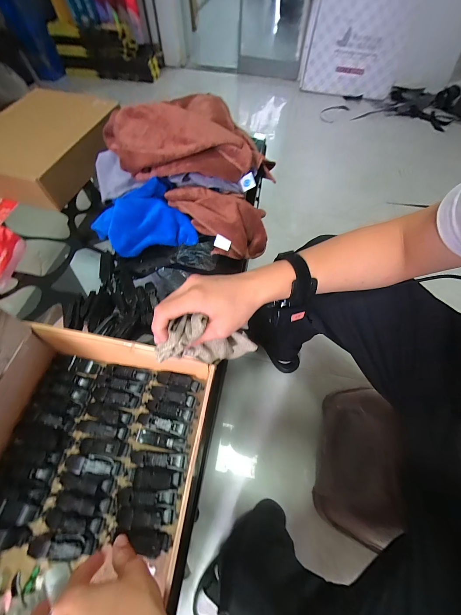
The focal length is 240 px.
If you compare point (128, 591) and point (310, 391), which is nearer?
point (128, 591)

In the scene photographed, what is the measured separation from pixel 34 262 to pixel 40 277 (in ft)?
0.17

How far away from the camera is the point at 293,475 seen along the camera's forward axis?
28.08 inches

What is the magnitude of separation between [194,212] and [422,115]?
262.6 cm

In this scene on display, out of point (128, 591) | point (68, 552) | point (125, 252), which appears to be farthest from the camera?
point (125, 252)

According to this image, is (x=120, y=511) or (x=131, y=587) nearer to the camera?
(x=131, y=587)

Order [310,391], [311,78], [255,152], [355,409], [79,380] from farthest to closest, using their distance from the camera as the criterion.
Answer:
[311,78]
[310,391]
[355,409]
[255,152]
[79,380]

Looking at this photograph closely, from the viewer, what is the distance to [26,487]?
1.043 feet

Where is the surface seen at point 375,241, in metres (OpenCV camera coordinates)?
(0.206, -0.093, 0.344)

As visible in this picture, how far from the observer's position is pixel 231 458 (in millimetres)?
727

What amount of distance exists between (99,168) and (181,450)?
0.62m

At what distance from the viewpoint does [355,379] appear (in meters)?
0.83

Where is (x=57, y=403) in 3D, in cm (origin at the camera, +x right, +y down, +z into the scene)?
(-25.5, 14.1, 35.9)

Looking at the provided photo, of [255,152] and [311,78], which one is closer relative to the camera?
[255,152]

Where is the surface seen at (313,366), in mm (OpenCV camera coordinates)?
(292, 206, 850)

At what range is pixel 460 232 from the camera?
0.25 metres

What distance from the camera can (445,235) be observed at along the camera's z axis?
26.5 centimetres

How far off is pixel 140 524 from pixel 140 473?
0.05m

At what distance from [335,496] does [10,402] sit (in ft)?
2.29

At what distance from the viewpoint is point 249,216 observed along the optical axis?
50.5cm

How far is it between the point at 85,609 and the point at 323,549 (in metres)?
0.66

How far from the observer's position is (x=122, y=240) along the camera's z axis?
1.594 ft

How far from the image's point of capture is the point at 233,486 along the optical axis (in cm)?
69.8
